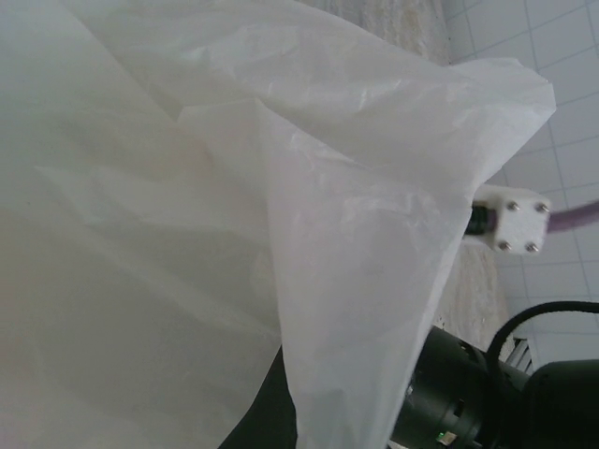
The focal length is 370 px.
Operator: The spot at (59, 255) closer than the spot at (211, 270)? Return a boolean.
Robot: True
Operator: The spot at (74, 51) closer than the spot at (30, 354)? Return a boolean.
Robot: False
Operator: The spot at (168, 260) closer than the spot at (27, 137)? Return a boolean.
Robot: False
